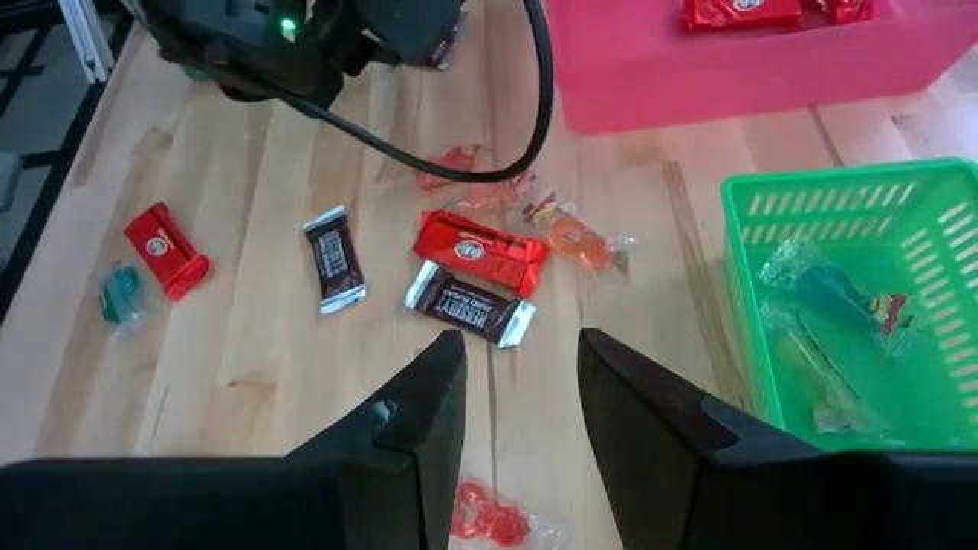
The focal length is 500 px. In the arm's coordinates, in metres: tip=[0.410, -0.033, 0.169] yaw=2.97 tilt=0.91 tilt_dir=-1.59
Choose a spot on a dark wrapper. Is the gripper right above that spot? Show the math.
Dark wrapper: pixel (446, 298)
Going straight down, the gripper lands at: (574, 477)
Error right in the picture ≈ -0.066 m
Error up in the picture ≈ 0.101 m
Picture right, in the arm's axes = (cos(yaw), sin(yaw)) = (cos(2.97), sin(2.97)) = (-0.985, 0.171)
Picture up, in the arm's axes = (-sin(yaw), cos(yaw)) = (-0.171, -0.985)
Move = error right * picture right + error up * picture up = -0.066 * (-0.985, 0.171) + 0.101 * (-0.171, -0.985) = (0.048, -0.111) m
Target = tip + move = (0.410, -0.033) + (0.048, -0.111) = (0.458, -0.144) m
Distance to move = sqrt(0.048^2 + (-0.111)^2) = 0.121 m
Lined up (within 0.02 m)? 0.121 >= 0.02, so no
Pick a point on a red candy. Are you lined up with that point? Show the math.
Red candy: pixel (494, 254)
Going straight down, the gripper lands at: (574, 477)
Error right in the picture ≈ -0.036 m
Error up in the picture ≈ 0.124 m
Picture right, in the arm's axes = (cos(yaw), sin(yaw)) = (cos(2.97), sin(2.97)) = (-0.985, 0.171)
Picture up, in the arm's axes = (-sin(yaw), cos(yaw)) = (-0.171, -0.985)
Move = error right * picture right + error up * picture up = -0.036 * (-0.985, 0.171) + 0.124 * (-0.171, -0.985) = (0.014, -0.128) m
Target = tip + move = (0.410, -0.033) + (0.014, -0.128) = (0.424, -0.161) m
Distance to move = sqrt(0.014^2 + (-0.128)^2) = 0.129 m
Lined up (within 0.02 m)? 0.129 >= 0.02, so no
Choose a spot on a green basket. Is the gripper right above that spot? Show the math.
Green basket: pixel (888, 214)
Going straight down, the gripper lands at: (574, 477)
Error right in the picture ≈ 0.174 m
Error up in the picture ≈ 0.117 m
Picture right, in the arm's axes = (cos(yaw), sin(yaw)) = (cos(2.97), sin(2.97)) = (-0.985, 0.171)
Picture up, in the arm's axes = (-sin(yaw), cos(yaw)) = (-0.171, -0.985)
Move = error right * picture right + error up * picture up = 0.174 * (-0.985, 0.171) + 0.117 * (-0.171, -0.985) = (-0.191, -0.085) m
Target = tip + move = (0.410, -0.033) + (-0.191, -0.085) = (0.219, -0.118) m
Distance to move = sqrt((-0.191)^2 + (-0.085)^2) = 0.209 m
Lined up (within 0.02 m)? 0.209 >= 0.02, so no
